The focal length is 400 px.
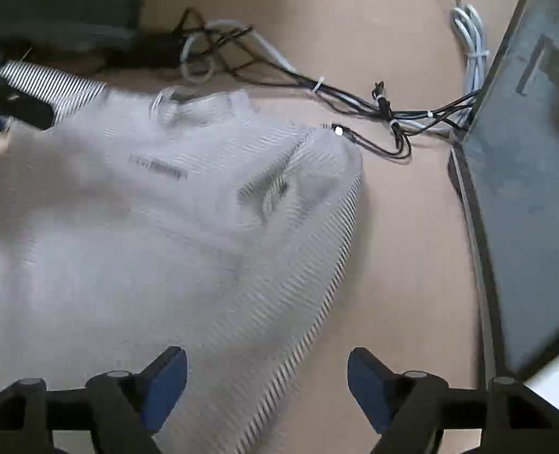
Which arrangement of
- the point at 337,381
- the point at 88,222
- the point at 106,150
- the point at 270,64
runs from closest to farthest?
the point at 337,381 → the point at 88,222 → the point at 106,150 → the point at 270,64

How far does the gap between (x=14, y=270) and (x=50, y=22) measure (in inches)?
9.19

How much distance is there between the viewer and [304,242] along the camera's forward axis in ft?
0.979

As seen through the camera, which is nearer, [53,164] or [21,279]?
[21,279]

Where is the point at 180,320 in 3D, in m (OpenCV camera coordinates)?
(-0.063, 0.059, 0.246)

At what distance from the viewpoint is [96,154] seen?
0.333 meters

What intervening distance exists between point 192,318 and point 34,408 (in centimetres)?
18.3

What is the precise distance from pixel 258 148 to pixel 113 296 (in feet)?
0.598

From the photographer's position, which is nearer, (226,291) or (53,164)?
(226,291)

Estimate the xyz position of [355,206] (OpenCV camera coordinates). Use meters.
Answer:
(0.062, -0.017, 0.326)

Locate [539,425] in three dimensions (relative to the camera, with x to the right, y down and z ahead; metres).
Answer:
(0.057, 0.041, 0.066)

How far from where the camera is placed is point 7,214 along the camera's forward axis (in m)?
0.281

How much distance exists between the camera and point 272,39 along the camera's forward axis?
49.9cm

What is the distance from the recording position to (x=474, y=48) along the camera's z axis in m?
0.442

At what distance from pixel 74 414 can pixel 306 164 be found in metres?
0.301

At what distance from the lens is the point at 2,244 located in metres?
0.258

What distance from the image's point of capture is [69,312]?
0.233 metres

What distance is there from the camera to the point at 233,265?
282mm

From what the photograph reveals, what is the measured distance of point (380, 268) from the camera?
0.337m

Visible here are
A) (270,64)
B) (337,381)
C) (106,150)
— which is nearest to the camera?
(337,381)

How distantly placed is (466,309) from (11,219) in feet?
1.298

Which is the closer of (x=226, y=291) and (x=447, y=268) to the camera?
(x=226, y=291)

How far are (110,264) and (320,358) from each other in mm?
158
